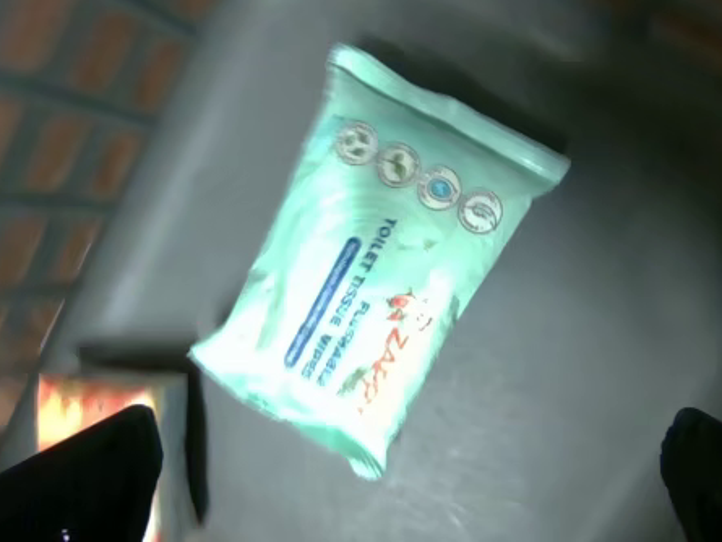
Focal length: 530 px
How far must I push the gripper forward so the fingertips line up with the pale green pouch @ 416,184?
approximately 101 millimetres
